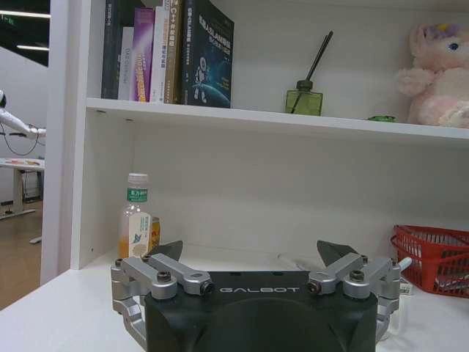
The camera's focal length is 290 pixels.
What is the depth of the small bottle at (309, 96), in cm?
69.8
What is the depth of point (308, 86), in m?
0.707
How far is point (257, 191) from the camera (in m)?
0.773
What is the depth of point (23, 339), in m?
0.366
